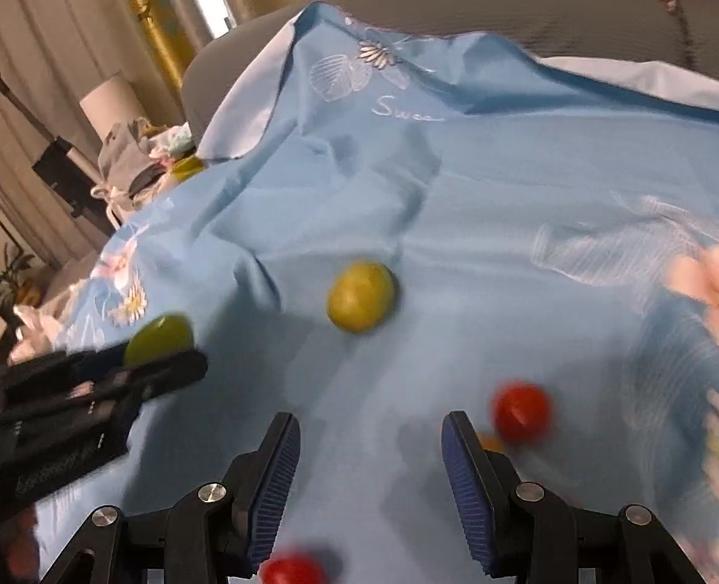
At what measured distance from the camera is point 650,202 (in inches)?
8.57

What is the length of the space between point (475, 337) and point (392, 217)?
9.9 cm

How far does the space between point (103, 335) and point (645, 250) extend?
433mm

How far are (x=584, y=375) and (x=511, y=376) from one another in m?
0.04

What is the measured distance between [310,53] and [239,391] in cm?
41.9

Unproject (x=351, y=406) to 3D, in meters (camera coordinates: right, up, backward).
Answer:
(-0.004, -0.061, -0.195)

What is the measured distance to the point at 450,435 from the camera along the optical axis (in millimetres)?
103

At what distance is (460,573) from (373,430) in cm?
8.4

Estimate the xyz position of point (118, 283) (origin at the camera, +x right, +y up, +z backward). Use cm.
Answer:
(-27.9, 1.6, -37.6)

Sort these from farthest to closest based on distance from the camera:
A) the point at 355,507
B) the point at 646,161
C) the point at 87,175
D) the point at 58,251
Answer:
the point at 58,251
the point at 87,175
the point at 646,161
the point at 355,507

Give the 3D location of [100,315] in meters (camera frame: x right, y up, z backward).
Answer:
(-0.267, -0.019, -0.325)

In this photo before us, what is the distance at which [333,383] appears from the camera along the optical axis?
0.21m

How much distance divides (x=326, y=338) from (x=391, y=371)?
0.05 m

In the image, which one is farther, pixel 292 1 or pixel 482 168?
pixel 292 1

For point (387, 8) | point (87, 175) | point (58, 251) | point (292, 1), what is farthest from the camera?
point (58, 251)

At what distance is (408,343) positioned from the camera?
21.0 cm

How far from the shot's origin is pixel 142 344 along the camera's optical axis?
0.530 ft

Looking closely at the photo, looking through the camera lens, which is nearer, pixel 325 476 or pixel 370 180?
pixel 325 476

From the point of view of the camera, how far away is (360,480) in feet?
0.54

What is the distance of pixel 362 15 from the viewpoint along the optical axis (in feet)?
1.25

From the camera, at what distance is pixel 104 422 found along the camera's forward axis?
0.10m

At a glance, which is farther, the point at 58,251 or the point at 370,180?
the point at 58,251

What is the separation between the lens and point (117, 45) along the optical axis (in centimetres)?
82.0
